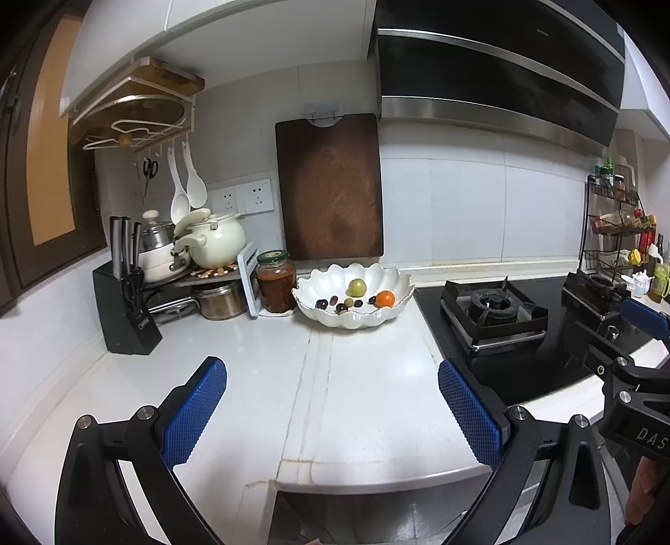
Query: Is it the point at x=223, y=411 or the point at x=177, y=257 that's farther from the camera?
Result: The point at x=177, y=257
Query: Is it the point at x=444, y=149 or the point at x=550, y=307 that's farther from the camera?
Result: The point at x=444, y=149
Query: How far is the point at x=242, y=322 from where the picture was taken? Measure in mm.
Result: 615 mm
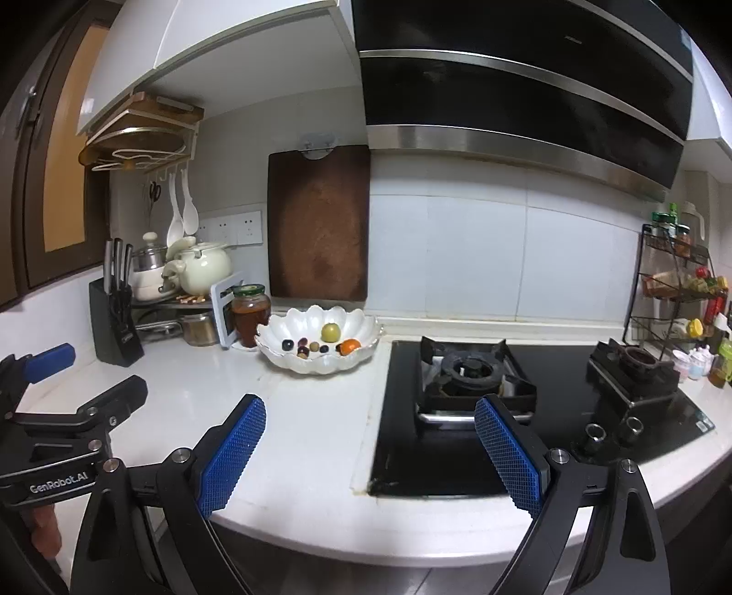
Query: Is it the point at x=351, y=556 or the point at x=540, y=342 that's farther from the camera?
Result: The point at x=540, y=342
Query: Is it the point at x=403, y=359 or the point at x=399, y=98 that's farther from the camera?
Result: The point at x=403, y=359
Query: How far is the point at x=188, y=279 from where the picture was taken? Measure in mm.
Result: 607 mm
